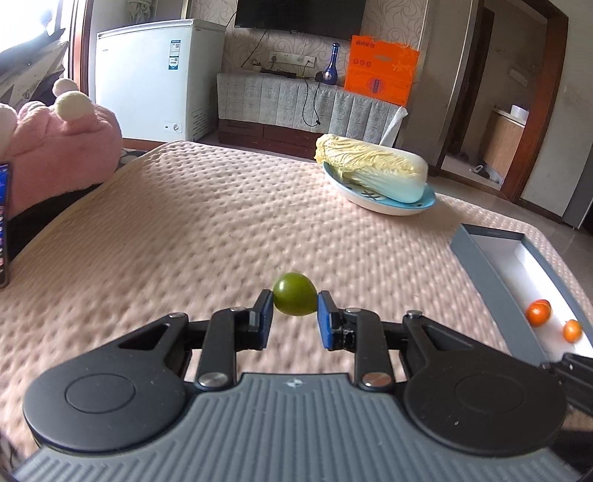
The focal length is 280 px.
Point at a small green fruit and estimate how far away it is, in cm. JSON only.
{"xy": [294, 298], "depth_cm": 15.3}
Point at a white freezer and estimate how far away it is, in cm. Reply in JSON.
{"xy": [148, 77], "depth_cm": 136.9}
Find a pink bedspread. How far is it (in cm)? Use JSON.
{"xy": [208, 222], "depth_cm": 32.8}
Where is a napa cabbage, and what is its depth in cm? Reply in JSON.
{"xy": [370, 167], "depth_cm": 42.1}
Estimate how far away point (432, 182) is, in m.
2.027
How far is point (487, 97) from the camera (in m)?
2.532
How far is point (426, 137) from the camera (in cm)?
192.7
